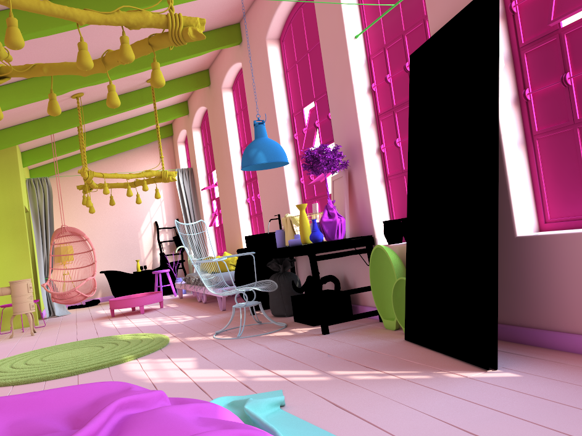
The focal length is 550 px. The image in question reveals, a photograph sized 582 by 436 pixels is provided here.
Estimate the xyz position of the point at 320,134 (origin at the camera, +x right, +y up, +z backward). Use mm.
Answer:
(351, 987, -6478)

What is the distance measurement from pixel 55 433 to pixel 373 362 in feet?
7.58

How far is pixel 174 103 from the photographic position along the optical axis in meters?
11.6

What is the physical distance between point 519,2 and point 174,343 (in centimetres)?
424

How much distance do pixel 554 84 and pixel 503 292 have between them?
138 cm

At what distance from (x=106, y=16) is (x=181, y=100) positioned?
8354 mm

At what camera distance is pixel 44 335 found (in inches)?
309

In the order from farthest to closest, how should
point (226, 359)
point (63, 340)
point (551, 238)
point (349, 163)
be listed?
point (63, 340)
point (349, 163)
point (226, 359)
point (551, 238)

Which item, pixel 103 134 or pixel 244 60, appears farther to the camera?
pixel 103 134

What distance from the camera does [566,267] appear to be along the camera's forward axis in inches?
126

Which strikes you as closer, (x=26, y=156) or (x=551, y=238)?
(x=551, y=238)

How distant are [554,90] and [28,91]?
6.13m

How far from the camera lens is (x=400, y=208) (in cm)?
511

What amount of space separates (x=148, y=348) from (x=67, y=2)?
134 inches

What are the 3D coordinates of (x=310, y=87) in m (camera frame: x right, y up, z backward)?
(0.23, 1.57, -6.60)

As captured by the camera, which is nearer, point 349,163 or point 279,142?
point 349,163

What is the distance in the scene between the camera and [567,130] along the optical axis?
3337mm

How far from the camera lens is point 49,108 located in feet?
13.7

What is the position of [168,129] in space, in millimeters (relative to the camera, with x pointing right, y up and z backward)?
(-3057, 2213, -13620)

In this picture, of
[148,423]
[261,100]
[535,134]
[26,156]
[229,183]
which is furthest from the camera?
[26,156]

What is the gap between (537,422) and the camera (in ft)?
7.43

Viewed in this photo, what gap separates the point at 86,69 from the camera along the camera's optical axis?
3365 mm

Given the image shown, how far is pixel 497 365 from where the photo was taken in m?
3.07
